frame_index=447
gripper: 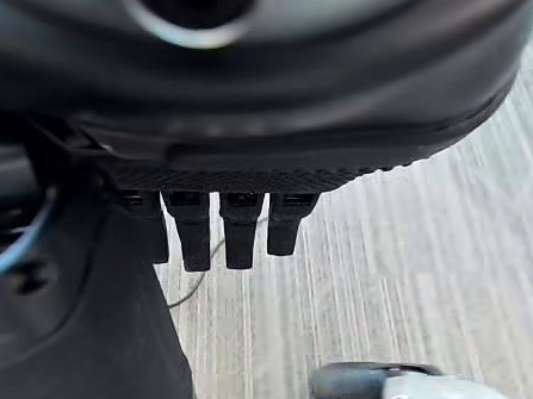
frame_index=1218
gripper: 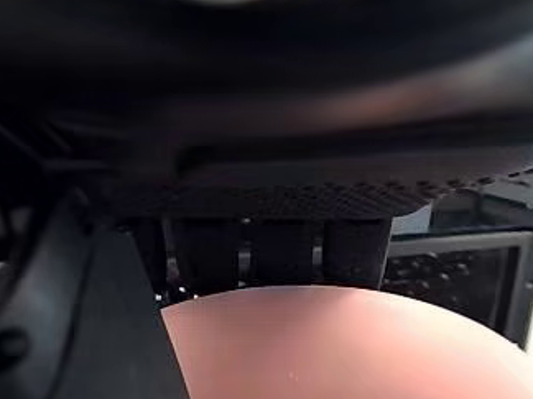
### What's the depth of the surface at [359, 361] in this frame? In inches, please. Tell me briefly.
Estimated at 4.7 inches.

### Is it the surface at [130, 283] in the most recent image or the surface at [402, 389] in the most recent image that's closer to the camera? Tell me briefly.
The surface at [130, 283] in the most recent image.

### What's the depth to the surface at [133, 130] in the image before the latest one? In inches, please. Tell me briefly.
2.1 inches.

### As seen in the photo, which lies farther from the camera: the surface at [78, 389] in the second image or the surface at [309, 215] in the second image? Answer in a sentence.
The surface at [309, 215] in the second image is more distant.

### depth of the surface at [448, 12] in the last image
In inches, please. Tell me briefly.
Somewhere near 2.0 inches.

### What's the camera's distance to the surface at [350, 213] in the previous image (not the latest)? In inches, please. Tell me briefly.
Close to 26.7 inches.

